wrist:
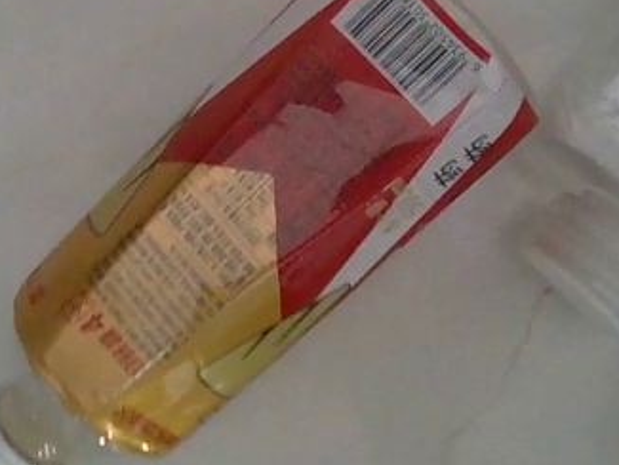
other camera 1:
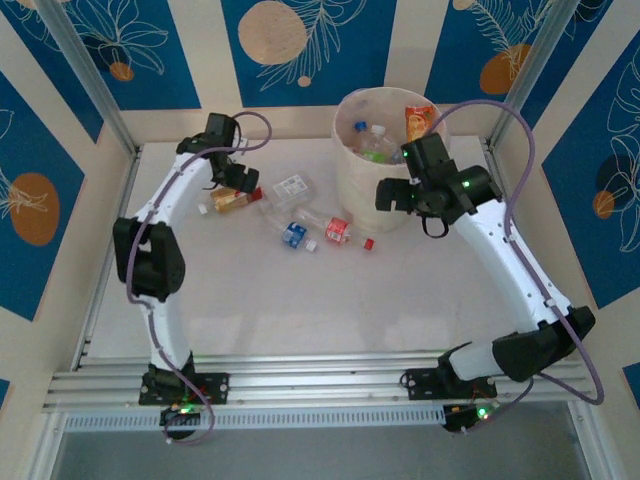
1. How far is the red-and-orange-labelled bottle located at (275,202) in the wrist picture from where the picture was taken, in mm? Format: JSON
{"value_mm": 178}
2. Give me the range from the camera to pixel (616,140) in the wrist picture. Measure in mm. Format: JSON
{"value_mm": 183}
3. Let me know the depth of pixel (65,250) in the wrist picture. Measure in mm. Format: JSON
{"value_mm": 197}
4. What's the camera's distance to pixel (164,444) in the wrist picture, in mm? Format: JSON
{"value_mm": 201}
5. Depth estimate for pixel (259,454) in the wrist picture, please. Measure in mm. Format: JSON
{"value_mm": 246}
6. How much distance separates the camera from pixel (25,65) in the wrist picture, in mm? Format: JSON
{"value_mm": 252}
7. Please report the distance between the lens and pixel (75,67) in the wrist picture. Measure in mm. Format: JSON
{"value_mm": 250}
